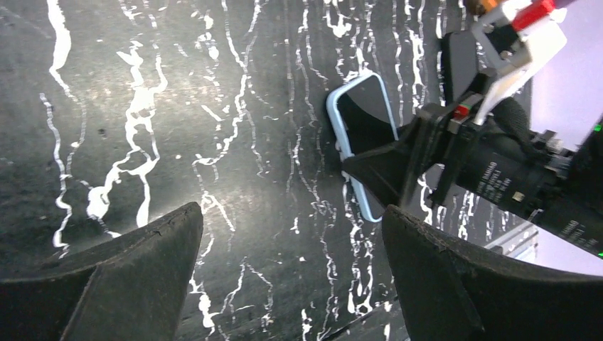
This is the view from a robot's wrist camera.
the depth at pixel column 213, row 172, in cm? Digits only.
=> 23.6
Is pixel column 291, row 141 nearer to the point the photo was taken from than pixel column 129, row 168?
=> no
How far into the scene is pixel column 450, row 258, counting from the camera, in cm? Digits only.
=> 8.3
